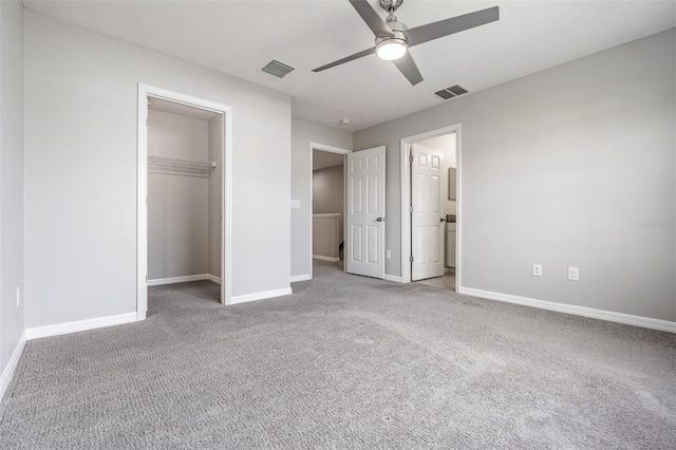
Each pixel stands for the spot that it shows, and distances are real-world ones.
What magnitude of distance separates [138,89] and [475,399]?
345cm

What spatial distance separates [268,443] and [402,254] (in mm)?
3595

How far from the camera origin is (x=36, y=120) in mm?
2303

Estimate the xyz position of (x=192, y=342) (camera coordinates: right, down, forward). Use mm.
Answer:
(-1050, 851, 2227)

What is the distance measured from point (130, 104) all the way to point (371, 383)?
297 centimetres

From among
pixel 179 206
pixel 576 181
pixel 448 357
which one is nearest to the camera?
pixel 448 357

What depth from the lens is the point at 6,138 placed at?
1.75 m

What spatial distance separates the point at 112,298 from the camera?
262cm

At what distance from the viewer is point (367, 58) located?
9.58ft

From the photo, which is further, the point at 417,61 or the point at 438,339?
the point at 417,61

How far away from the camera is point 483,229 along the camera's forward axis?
3.67 metres

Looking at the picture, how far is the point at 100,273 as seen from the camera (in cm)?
257

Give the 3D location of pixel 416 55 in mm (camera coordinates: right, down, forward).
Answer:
(737, -1587, 2883)

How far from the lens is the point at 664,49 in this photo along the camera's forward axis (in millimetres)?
2514

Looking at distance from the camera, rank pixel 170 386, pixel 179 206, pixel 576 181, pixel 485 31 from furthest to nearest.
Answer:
pixel 179 206 → pixel 576 181 → pixel 485 31 → pixel 170 386

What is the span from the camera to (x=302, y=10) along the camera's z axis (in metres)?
2.26

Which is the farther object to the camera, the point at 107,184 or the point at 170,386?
the point at 107,184

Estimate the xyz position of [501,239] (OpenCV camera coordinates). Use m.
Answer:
(1.86, 0.16, 3.52)

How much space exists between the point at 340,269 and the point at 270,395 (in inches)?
165

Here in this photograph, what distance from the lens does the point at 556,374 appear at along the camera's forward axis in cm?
177

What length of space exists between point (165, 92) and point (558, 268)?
165 inches

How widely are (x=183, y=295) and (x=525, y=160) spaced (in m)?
4.20
